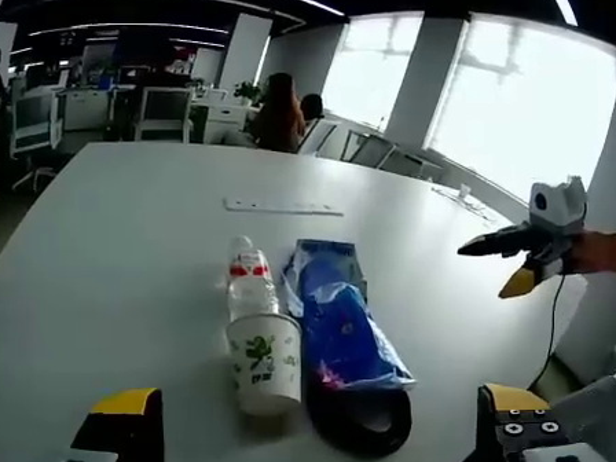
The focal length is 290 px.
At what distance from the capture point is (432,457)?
20.4 centimetres

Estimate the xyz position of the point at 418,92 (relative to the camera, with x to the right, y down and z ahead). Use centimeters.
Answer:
(123.0, -161.4, 287.7)

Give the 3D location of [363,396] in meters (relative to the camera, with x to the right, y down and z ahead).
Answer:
(0.058, 0.174, 0.265)

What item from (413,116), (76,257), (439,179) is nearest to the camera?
(76,257)

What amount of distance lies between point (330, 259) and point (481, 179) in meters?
2.478

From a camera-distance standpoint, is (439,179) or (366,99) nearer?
(439,179)

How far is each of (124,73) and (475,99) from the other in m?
3.731

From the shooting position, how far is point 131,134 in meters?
2.211

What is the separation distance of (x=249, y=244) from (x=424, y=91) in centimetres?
320.7

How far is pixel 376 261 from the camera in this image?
1.807 ft

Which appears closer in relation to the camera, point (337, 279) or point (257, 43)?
point (337, 279)

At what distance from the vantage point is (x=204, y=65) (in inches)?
204.44

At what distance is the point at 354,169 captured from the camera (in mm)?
1319

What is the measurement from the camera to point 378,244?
63.2 cm

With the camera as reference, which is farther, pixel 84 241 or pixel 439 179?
pixel 439 179

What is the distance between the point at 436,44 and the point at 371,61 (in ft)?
3.887

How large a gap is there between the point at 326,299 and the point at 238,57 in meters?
6.167

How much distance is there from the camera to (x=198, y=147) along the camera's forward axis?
1.013m

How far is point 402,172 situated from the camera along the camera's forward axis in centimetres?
266.9

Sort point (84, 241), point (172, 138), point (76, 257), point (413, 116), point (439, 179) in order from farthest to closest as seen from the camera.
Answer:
point (413, 116)
point (439, 179)
point (172, 138)
point (84, 241)
point (76, 257)

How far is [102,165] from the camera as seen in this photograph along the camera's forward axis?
0.656m

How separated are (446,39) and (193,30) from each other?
5.052 meters

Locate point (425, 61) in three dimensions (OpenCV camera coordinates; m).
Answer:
(1.316, -2.015, 2.747)
